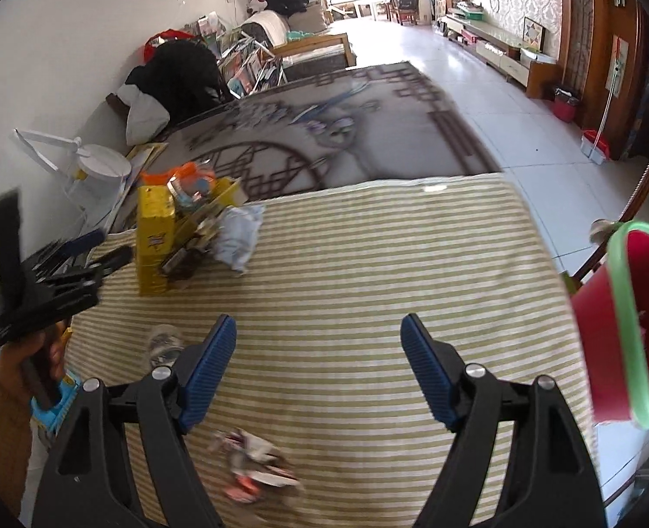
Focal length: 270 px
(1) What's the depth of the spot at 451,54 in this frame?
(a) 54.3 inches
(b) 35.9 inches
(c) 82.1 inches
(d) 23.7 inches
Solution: c
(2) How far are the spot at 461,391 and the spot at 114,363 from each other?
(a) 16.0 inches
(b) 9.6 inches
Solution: a
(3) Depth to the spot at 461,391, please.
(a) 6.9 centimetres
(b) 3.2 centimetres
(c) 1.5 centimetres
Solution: a
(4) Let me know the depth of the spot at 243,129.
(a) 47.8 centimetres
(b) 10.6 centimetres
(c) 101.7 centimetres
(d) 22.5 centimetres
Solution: a
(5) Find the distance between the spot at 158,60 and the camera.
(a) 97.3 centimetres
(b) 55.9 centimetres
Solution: b
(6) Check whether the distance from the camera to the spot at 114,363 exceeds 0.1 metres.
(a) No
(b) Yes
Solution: b
